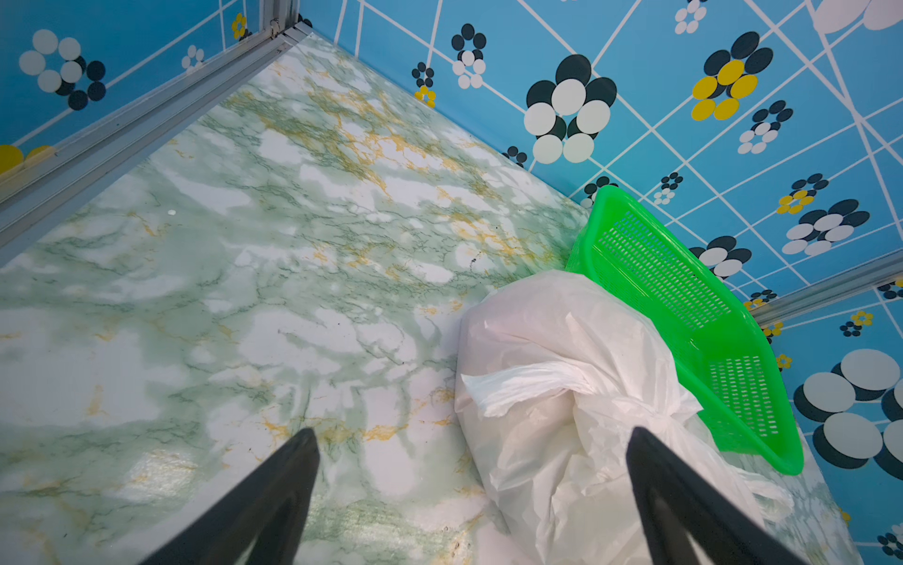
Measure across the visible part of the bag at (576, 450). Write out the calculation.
Physical size ~ 17.2 cm
Edges: (501, 511), (675, 372)
Size in the image = sqrt((675 - 501)**2 + (511 - 372)**2) = 223 px
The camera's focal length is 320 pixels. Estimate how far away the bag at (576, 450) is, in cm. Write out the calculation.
Depth = focal length * physical size / size in the image = 320 * 17.2 / 223 = 24.7 cm
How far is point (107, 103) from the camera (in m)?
0.31
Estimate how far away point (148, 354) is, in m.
0.21
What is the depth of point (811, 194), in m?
0.59
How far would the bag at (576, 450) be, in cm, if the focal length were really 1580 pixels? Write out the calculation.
Depth = focal length * physical size / size in the image = 1580 * 17.2 / 223 = 121.9 cm
